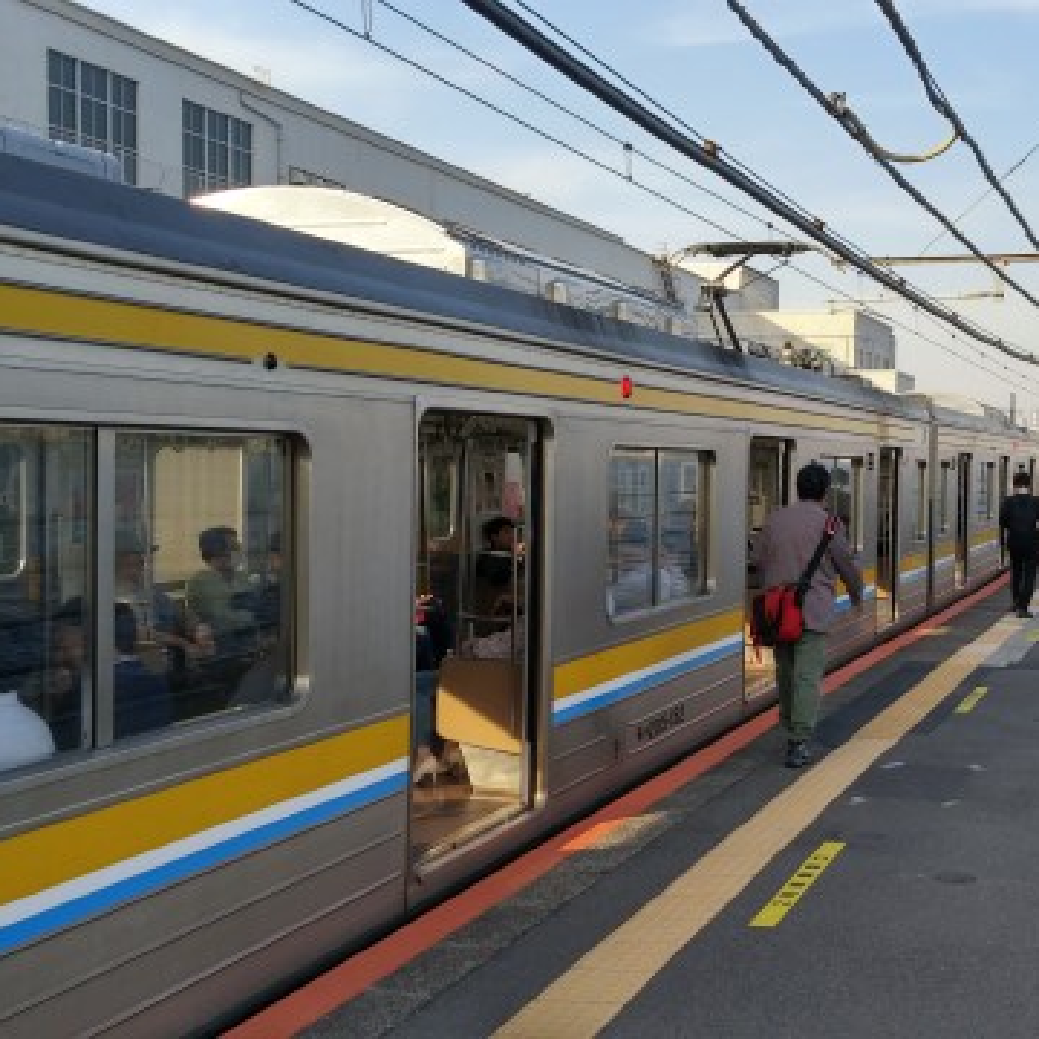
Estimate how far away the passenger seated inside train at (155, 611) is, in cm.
411.3
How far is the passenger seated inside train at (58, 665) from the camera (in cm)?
380.7
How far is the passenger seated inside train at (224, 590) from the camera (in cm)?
444.5
